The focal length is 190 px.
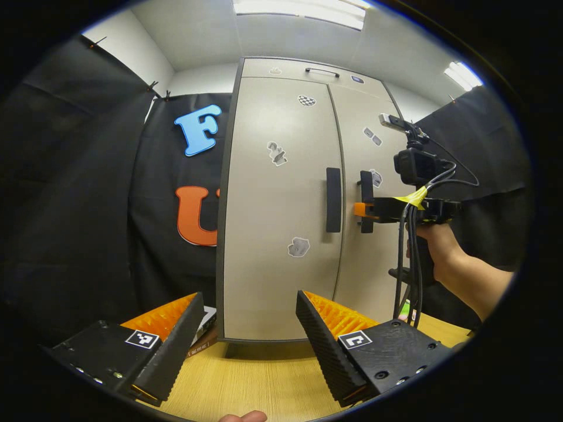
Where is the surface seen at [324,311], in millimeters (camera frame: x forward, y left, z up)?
(110, -32, -78)

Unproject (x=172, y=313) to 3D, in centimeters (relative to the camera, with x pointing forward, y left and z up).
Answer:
(9.1, 7.0, -7.8)

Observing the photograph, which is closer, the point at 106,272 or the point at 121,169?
the point at 106,272

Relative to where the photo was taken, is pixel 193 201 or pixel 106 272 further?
pixel 193 201

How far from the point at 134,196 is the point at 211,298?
25.76 inches

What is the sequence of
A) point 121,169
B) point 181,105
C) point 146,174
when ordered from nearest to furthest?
1. point 121,169
2. point 146,174
3. point 181,105

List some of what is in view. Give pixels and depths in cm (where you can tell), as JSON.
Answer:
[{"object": "shoe cabinet", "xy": [281, 204], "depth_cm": 36.9}, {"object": "wooden table", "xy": [257, 381]}]

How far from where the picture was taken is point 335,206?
1.154 feet

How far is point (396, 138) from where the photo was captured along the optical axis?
42.1cm

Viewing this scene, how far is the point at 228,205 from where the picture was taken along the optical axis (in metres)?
0.352

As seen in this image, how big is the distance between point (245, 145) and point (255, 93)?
0.179 m

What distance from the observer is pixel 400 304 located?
0.394 meters

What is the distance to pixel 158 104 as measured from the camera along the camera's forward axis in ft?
2.340

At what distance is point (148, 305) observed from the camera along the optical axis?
64.4cm

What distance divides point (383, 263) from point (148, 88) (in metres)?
1.281

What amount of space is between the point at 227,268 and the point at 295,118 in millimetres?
404

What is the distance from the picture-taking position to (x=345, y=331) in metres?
0.081

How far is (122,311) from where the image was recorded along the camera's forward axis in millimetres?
471
